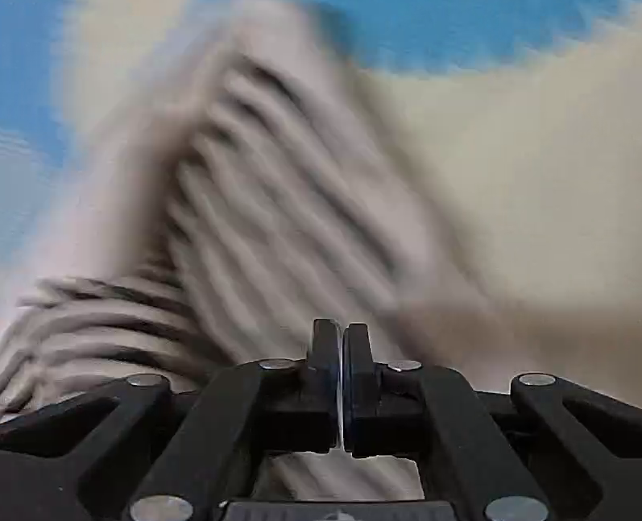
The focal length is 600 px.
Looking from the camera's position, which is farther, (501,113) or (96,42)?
(96,42)

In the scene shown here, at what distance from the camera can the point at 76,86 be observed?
0.36m

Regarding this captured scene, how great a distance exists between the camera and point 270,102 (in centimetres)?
20.7

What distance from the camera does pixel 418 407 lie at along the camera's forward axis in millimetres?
94

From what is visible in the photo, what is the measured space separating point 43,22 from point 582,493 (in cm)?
46.1

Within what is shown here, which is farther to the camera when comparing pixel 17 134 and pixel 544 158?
pixel 17 134

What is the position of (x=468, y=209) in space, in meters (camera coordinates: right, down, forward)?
(0.052, -0.018, 0.210)

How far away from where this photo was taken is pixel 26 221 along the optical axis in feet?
1.23

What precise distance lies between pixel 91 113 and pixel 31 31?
0.13 metres

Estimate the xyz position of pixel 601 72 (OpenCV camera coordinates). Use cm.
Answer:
(9.9, -6.4, 18.8)

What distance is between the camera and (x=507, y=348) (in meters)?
0.19

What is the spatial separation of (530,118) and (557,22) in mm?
39

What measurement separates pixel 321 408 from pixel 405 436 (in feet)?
0.05

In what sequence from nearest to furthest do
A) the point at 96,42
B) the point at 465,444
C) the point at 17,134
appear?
the point at 465,444 < the point at 96,42 < the point at 17,134

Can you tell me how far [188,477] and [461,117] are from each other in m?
0.18

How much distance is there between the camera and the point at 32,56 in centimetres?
39.7

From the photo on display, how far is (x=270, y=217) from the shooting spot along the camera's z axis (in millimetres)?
206

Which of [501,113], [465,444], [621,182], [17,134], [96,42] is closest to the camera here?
[465,444]

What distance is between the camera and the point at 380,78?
0.24 m

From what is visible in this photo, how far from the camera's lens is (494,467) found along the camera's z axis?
0.222 ft

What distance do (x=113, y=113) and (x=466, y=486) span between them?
32.0 cm

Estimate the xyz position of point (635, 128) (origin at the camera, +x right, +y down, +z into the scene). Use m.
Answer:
(0.107, -0.043, 0.181)

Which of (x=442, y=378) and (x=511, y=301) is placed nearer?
(x=442, y=378)
